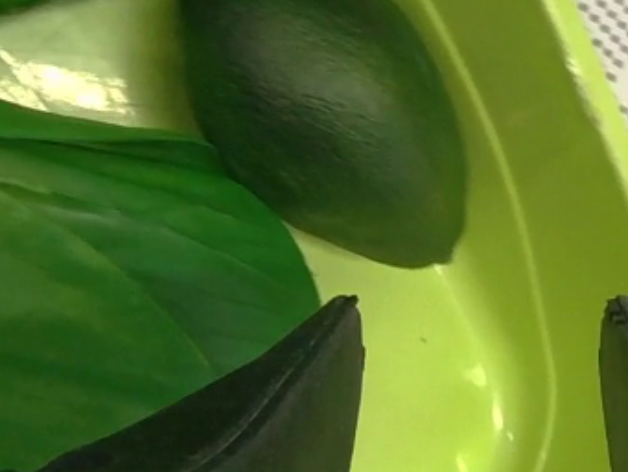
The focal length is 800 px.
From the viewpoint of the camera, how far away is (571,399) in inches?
10.31

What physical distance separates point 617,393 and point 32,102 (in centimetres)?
15.4

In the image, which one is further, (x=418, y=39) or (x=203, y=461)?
(x=418, y=39)

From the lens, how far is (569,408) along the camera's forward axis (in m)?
0.264

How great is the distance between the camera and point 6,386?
0.494 ft

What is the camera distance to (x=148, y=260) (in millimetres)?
177

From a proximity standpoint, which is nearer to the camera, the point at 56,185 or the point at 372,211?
the point at 56,185

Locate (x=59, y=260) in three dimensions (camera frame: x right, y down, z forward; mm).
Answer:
(-45, 4, 160)

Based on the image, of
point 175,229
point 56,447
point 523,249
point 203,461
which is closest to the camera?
point 203,461

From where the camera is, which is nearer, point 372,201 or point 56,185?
point 56,185

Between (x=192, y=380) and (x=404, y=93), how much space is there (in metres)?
0.083

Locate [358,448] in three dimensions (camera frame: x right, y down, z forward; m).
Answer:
(0.015, 0.067, 0.258)

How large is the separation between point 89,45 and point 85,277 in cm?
7.4

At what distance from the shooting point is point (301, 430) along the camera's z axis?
0.333 ft

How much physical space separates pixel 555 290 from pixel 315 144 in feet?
0.317

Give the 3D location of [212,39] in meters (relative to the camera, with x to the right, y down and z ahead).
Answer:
(-0.022, -0.045, 0.190)

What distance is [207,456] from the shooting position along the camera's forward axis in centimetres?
8.0

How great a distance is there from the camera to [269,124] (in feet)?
0.630

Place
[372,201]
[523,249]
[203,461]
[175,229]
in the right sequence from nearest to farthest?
1. [203,461]
2. [175,229]
3. [372,201]
4. [523,249]

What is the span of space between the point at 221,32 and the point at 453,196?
72 millimetres

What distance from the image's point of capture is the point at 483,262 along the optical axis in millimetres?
258

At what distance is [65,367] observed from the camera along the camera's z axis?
0.509 ft
